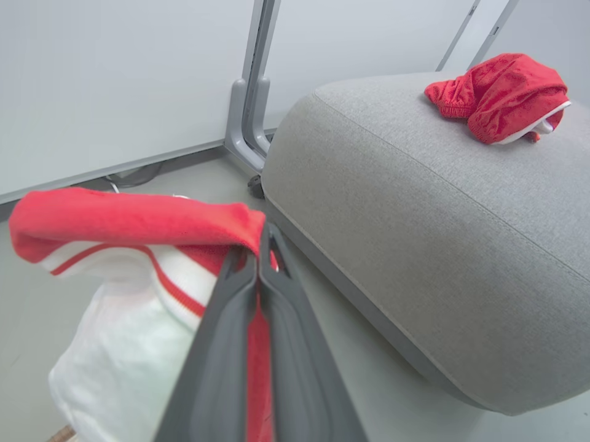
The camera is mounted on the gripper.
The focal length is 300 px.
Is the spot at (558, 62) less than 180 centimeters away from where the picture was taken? yes
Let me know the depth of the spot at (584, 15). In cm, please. 91.6
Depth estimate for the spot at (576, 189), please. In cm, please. 40.2
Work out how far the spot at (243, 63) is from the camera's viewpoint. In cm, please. 68.4
